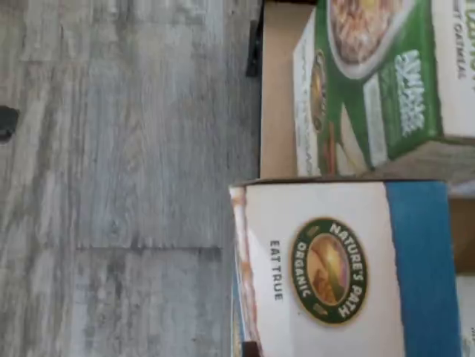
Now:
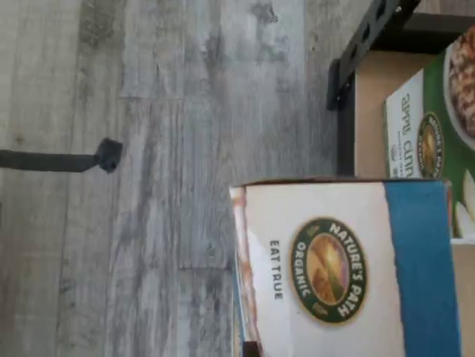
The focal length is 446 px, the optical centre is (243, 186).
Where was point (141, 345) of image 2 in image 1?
[31, 332]
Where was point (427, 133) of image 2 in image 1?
[316, 74]
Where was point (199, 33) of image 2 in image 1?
out of view
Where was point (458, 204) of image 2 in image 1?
[337, 145]
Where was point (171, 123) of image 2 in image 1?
[75, 88]
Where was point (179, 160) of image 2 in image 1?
[81, 129]
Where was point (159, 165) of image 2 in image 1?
[59, 134]
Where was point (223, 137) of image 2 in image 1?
[132, 105]
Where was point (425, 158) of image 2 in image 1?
[315, 104]
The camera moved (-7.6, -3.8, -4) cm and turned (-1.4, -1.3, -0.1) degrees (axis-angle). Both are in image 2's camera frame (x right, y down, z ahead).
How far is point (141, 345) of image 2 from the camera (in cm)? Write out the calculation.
In image 1: (31, 332)
Lens distortion: small
With the camera's turn undone = (31, 332) rotated by (1.4, 1.3, 0.1) degrees = (45, 318)
Shift in x = 45 - 141 = -96 px
Pixels from centre = 45 - 243 = -198 px
Depth = (focal length * move right - pixels from centre * move ahead) / shift = (446 * (-7.6) - (-198) * (-4)) / (-96) = (-3389.6 - 792) / (-96) = -4181.6 / (-96) = 43.6 cm
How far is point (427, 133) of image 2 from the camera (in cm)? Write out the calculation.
In image 1: (316, 74)
Lens distortion: small
With the camera's turn undone = (316, 74) rotated by (1.4, 1.3, 0.1) degrees = (327, 62)
Shift in x = 327 - 427 = -100 px
Pixels from centre = 327 - 243 = 84 px
Depth = (focal length * move right - pixels from centre * move ahead) / shift = (446 * (-7.6) - 84 * (-4)) / (-100) = (-3389.6 - (-336)) / (-100) = -3053.6 / (-100) = 30.5 cm
